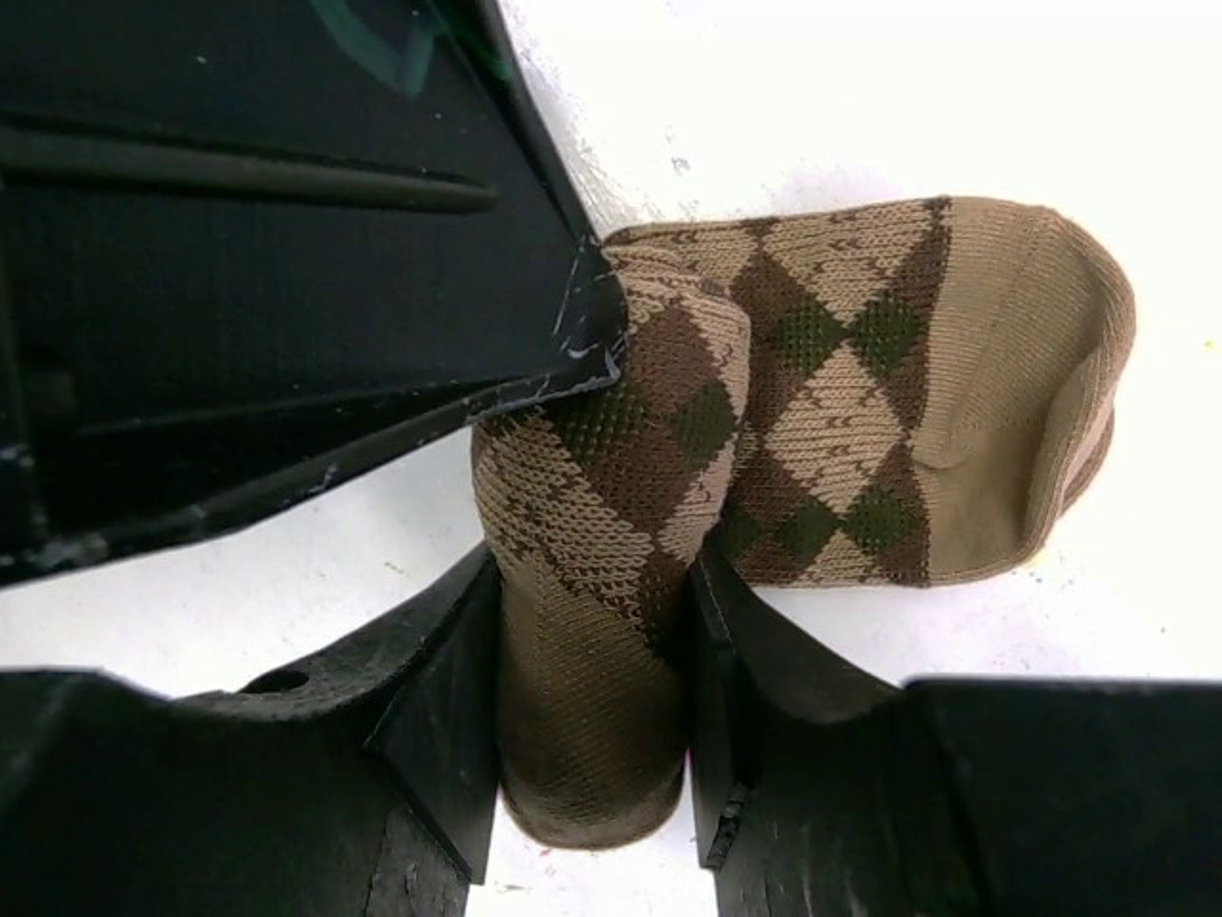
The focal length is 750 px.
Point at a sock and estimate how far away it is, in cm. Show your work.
Location: (871, 390)
Edge pixels: (504, 624), (1065, 220)
Span in pixels = sqrt((1065 - 504)^2 + (624 - 220)^2) = 691 px
True span: about 11.7 cm
Depth = focal length * true span / span in pixels = 750 * 11.7 / 691 = 12.7 cm
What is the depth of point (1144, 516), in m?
0.165
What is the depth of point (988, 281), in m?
0.135
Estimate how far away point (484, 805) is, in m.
0.111
